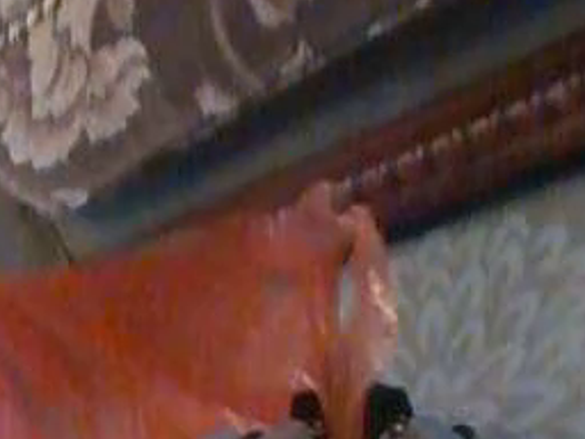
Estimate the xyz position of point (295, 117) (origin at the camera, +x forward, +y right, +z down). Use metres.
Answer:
(0.781, 0.003, -0.081)

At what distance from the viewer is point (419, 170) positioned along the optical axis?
772 mm

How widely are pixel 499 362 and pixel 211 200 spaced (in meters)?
0.338

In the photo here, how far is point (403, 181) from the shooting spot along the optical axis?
779mm

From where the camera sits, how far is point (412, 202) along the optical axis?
785 mm

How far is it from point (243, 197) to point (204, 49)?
192mm

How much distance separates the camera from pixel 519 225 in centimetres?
82.6

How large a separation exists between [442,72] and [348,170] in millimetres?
127

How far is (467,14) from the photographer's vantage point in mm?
701

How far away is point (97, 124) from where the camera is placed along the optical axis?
71.0 cm

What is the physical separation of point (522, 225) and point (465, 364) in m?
0.152

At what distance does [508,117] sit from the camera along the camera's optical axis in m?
0.733

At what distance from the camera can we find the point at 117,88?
2.271 ft

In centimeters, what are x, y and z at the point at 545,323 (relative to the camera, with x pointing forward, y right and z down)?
(73.0, 24.6, 7.5)

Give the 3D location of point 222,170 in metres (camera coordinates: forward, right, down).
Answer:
(0.826, -0.078, -0.042)

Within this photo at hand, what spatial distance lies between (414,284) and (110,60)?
1.278 feet

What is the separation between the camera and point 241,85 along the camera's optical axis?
669mm
